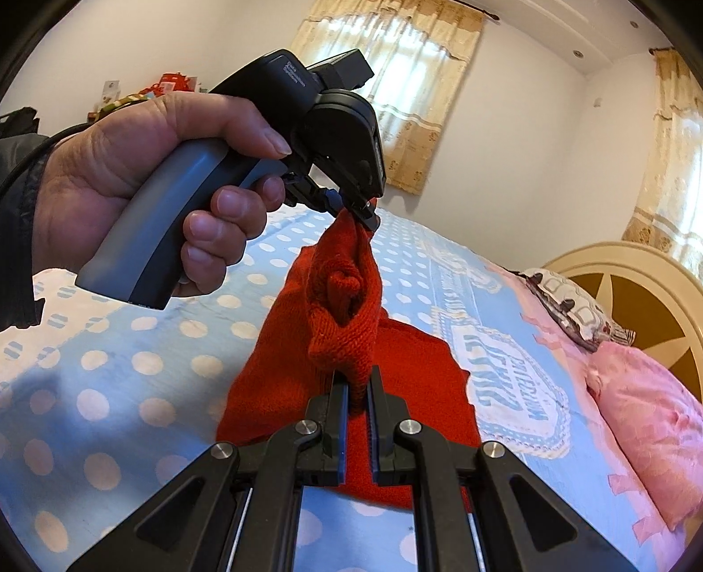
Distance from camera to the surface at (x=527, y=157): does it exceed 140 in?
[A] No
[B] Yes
[A] No
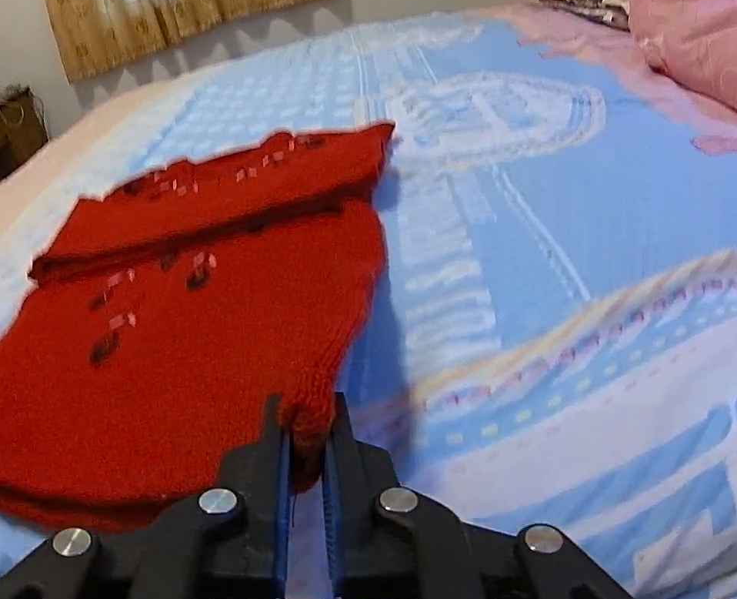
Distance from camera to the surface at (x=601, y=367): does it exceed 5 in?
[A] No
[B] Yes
[B] Yes
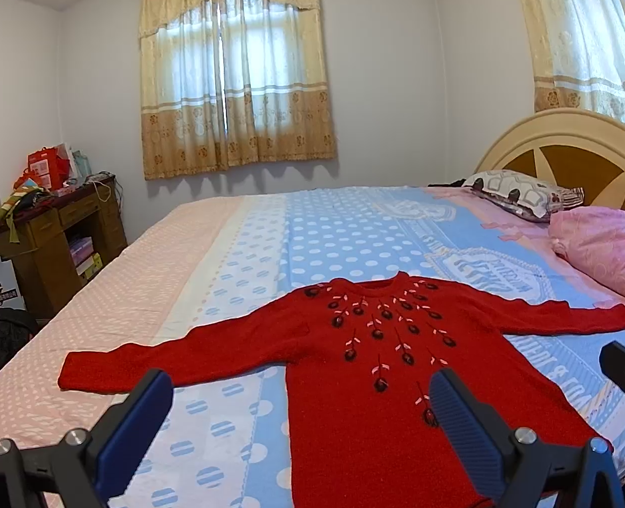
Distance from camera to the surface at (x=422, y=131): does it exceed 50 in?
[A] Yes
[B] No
[A] Yes
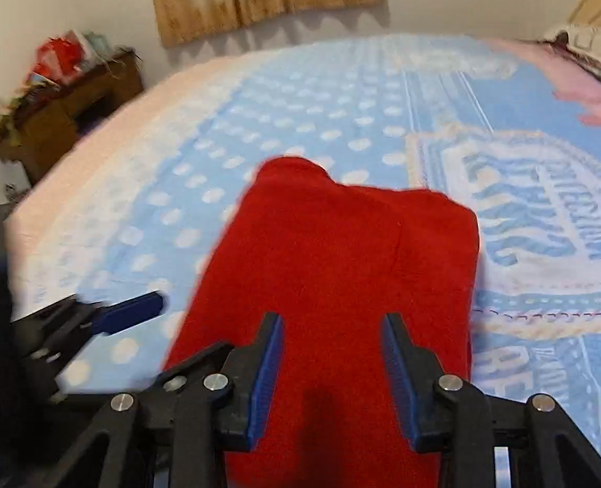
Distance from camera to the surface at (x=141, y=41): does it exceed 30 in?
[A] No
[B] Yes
[B] Yes
